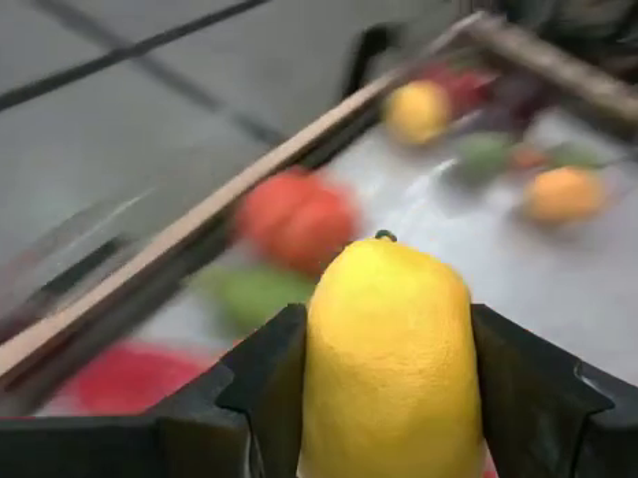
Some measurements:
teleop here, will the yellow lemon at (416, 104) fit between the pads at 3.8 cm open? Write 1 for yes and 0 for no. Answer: 0
